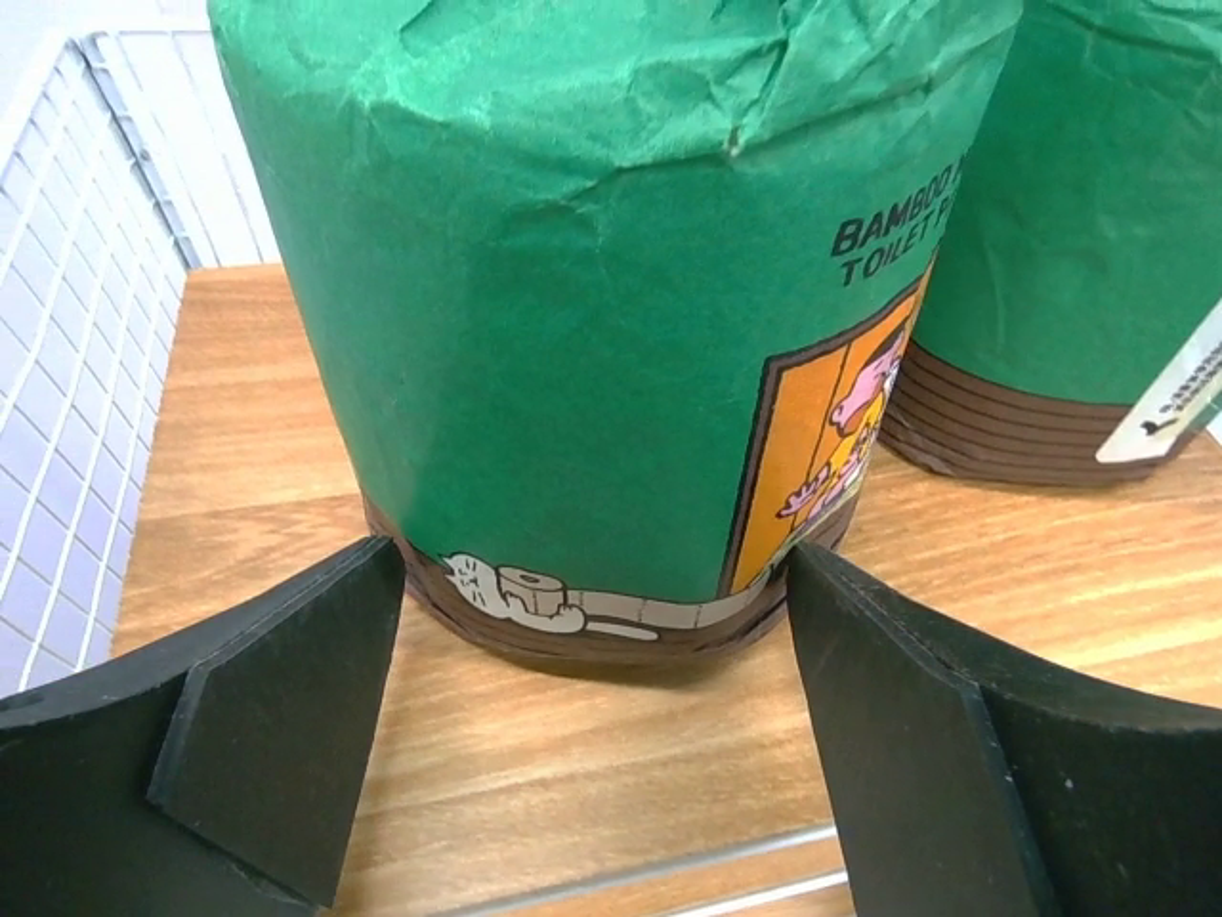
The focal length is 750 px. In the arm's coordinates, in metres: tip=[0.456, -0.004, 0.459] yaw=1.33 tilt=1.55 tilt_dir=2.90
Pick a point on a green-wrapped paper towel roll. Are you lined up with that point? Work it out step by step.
Green-wrapped paper towel roll: at (608, 247)
Where the gripper would land if lowered vertically: (580, 618)
Gap right in the picture ≈ 0.000 m
Gap up in the picture ≈ -0.017 m, ignoring height (the point only appears above the landing spot because of the viewpoint)
Picture right, in the arm's axes = (cos(yaw), sin(yaw)) = (cos(1.33), sin(1.33)) = (0.238, 0.971)
Picture up, in the arm's axes = (-sin(yaw), cos(yaw)) = (-0.971, 0.238)
Move = gap right · picture right + gap up · picture up = 0.000 · (0.238, 0.971) + (-0.017) · (-0.971, 0.238) = (0.017, -0.004) m
Target = tip + move = (0.456, -0.004) + (0.017, -0.004) = (0.473, -0.008) m
Distance to move = √(0.017² + (-0.004)²) = 0.017 m
Lined up (within 0.02 m)? 0.017 < 0.02, so yes
